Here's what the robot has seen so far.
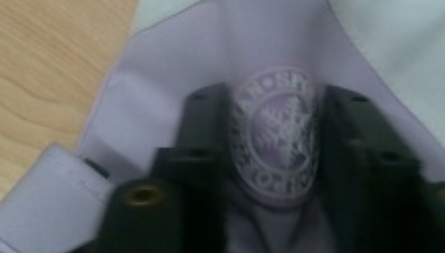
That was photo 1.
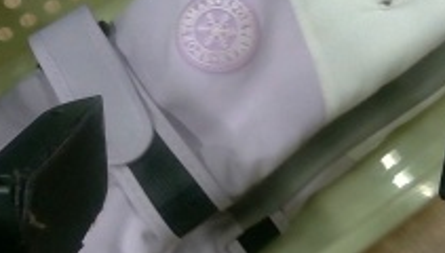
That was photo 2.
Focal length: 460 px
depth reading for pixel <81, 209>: 75 mm
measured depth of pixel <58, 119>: 74 mm
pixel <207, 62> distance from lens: 163 mm
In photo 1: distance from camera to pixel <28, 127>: 179 mm
